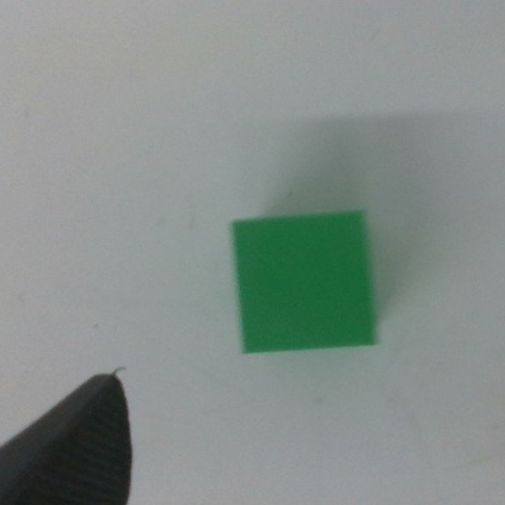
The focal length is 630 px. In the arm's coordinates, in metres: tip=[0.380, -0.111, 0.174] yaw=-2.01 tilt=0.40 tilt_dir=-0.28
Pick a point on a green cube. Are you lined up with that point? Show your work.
Green cube: at (305, 278)
Spot straight below the gripper: (338, 338)
Error right in the image ~ -0.010 m
Error up in the image ~ 0.022 m
Image right, in the arm's axes = (cos(yaw), sin(yaw)) = (cos(-2.01), sin(-2.01)) = (-0.425, -0.905)
Image up, in the arm's axes = (-sin(yaw), cos(yaw)) = (0.905, -0.425)
Move = error right * image right + error up * image up = -0.010 * (-0.425, -0.905) + 0.022 * (0.905, -0.425) = (0.024, 0.000) m
Goal = tip + move = (0.380, -0.111) + (0.024, 0.000) = (0.404, -0.111) m
Distance to move = sqrt(0.024**2 + 0.000**2) = 0.024 m
Lined up (within 0.02 m)? 0.024 >= 0.02, so no
